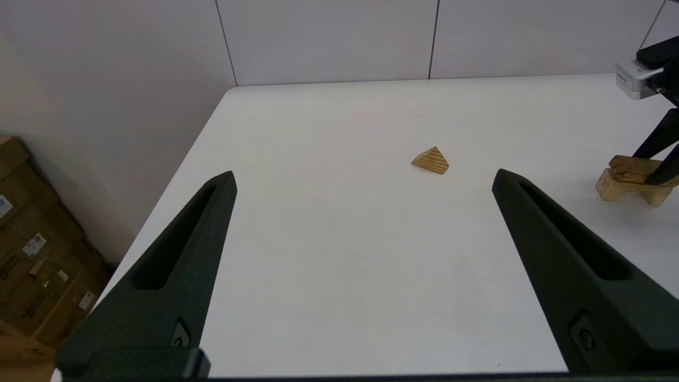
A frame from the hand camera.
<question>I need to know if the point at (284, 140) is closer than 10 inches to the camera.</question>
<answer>nope</answer>
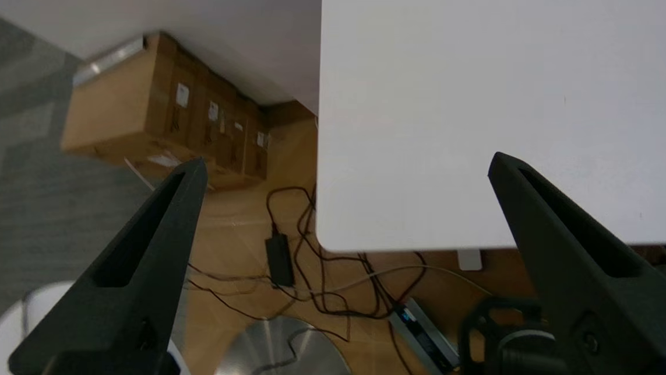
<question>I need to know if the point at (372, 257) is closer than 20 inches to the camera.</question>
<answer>nope</answer>
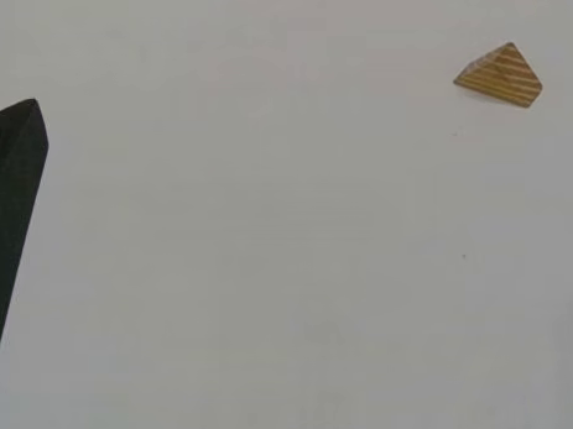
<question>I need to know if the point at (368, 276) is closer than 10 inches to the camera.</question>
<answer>nope</answer>
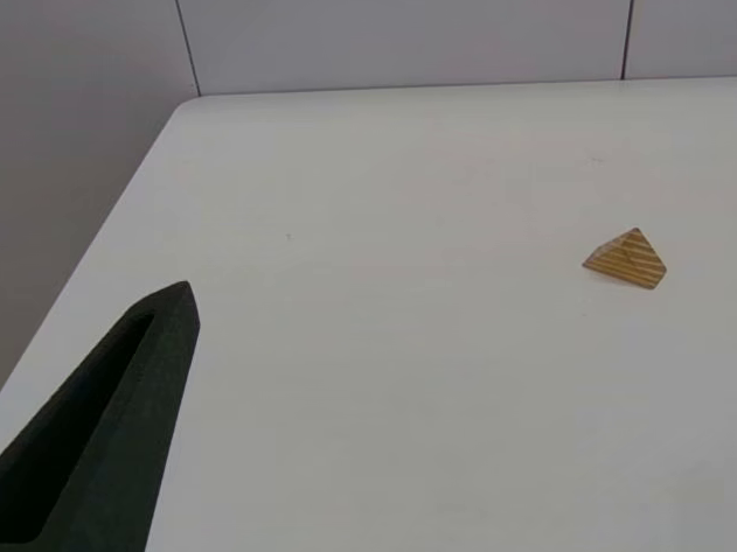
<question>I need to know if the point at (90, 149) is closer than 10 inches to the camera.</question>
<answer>nope</answer>
